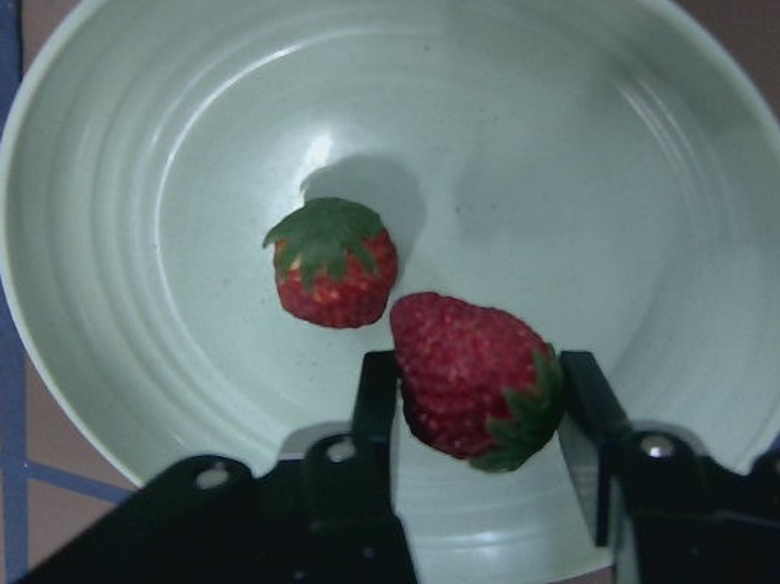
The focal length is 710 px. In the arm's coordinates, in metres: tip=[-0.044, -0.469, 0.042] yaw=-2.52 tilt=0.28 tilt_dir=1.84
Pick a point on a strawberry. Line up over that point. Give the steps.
Strawberry: at (481, 374)
Spot straight below the gripper: (481, 391)
Offset right in the picture ≈ 0.001 m
Offset up in the picture ≈ 0.018 m
Picture right, in the arm's axes = (cos(yaw), sin(yaw)) = (cos(-2.52), sin(-2.52)) = (-0.813, -0.582)
Picture up, in the arm's axes = (-sin(yaw), cos(yaw)) = (0.582, -0.813)
Move = offset right · picture right + offset up · picture up = 0.001 · (-0.813, -0.582) + 0.018 · (0.582, -0.813) = (0.010, -0.015) m
New position = tip + move = (-0.044, -0.469) + (0.010, -0.015) = (-0.034, -0.484) m
Distance to move = √(0.010² + (-0.015)²) = 0.018 m
Lined up to begin with (within 0.02 m)? 0.018 < 0.02, so yes
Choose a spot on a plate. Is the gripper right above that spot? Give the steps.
Plate: at (571, 163)
Spot straight below the gripper: (481, 391)
Offset right in the picture ≈ 0.019 m
Offset up in the picture ≈ 0.043 m
Picture right, in the arm's axes = (cos(yaw), sin(yaw)) = (cos(-2.52), sin(-2.52)) = (-0.813, -0.582)
Picture up, in the arm's axes = (-sin(yaw), cos(yaw)) = (0.582, -0.813)
Move = offset right · picture right + offset up · picture up = 0.019 · (-0.813, -0.582) + 0.043 · (0.582, -0.813) = (0.010, -0.046) m
New position = tip + move = (-0.044, -0.469) + (0.010, -0.046) = (-0.034, -0.515) m
Distance to move = √(0.010² + (-0.046)²) = 0.047 m
Lined up (within 0.02 m)? 0.047 ≥ 0.02, so no
